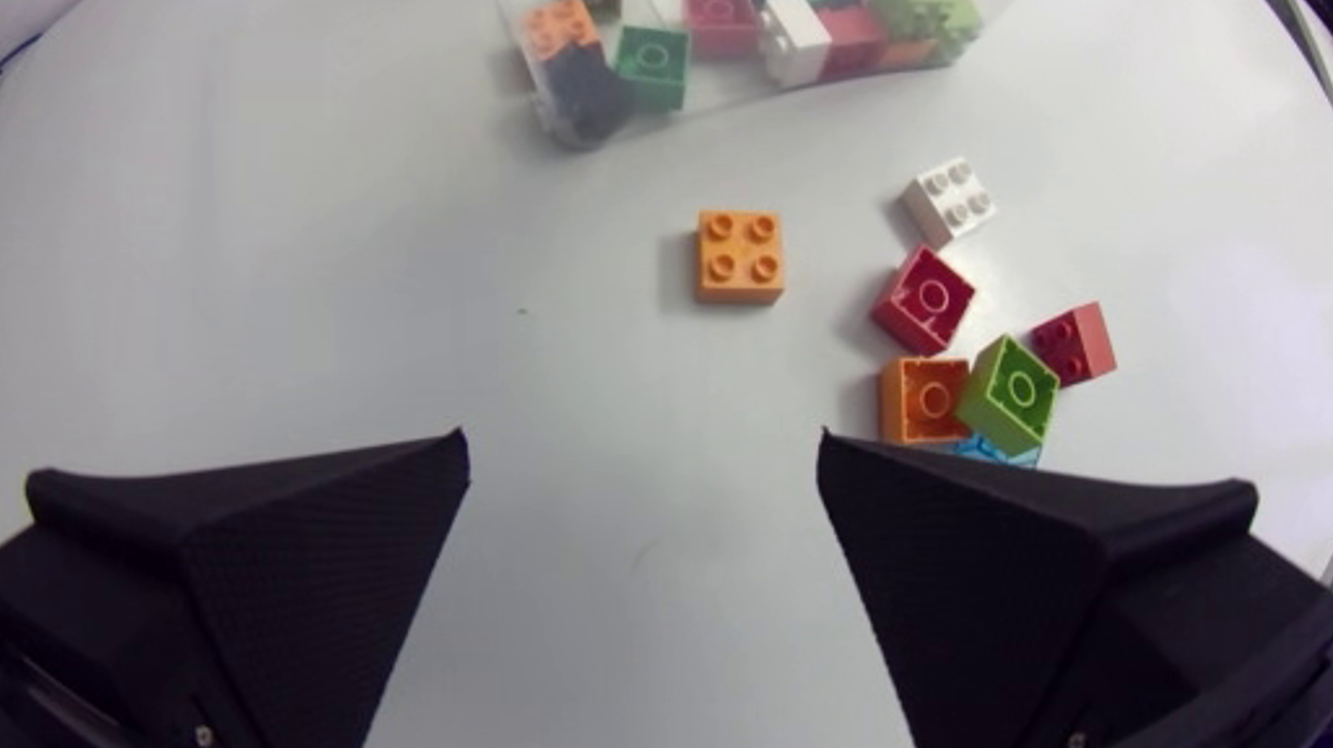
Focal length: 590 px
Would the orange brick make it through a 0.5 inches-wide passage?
No.
